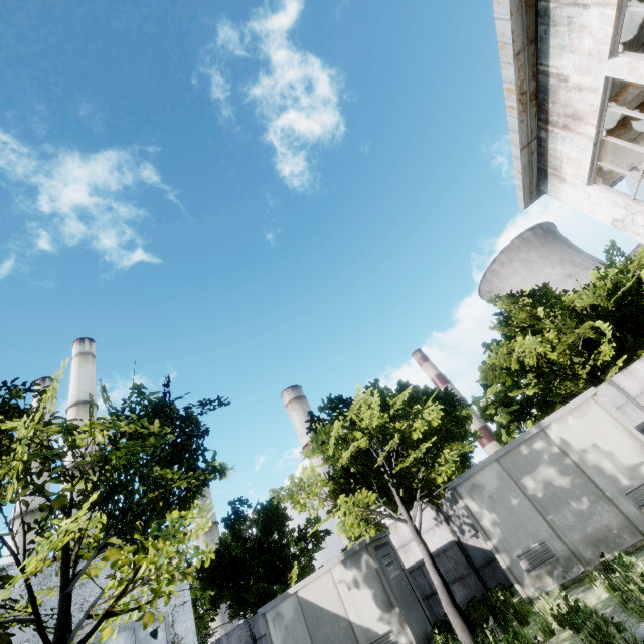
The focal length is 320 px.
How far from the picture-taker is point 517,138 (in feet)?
34.4

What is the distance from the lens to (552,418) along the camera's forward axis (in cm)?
1016

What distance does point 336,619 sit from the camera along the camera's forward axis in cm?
1122

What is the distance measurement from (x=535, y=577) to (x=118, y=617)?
1117 centimetres

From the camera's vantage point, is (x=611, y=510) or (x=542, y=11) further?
(x=611, y=510)

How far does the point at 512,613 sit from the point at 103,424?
1177 centimetres

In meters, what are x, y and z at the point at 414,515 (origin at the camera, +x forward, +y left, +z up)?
(10.60, -3.03, -6.38)

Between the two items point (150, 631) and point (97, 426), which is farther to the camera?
point (150, 631)

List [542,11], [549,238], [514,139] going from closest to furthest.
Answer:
1. [542,11]
2. [514,139]
3. [549,238]

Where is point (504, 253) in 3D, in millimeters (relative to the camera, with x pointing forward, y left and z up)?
(79688, -45198, 17058)

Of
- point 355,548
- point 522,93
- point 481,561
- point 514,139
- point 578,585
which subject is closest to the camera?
point 578,585

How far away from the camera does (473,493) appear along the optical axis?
34.6 ft

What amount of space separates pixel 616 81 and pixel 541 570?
1533cm

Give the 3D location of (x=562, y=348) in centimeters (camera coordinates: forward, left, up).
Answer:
(1399, -1047, -116)

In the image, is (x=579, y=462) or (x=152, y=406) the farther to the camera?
(x=579, y=462)

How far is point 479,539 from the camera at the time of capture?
12992 mm

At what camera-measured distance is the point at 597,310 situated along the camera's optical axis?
53.4 feet

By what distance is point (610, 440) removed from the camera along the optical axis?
30.7 feet

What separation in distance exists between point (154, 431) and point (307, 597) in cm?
888

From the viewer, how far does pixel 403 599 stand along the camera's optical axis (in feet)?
36.1

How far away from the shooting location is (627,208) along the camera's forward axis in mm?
9719

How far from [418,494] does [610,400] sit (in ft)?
28.5

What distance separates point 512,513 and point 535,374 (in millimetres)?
8313
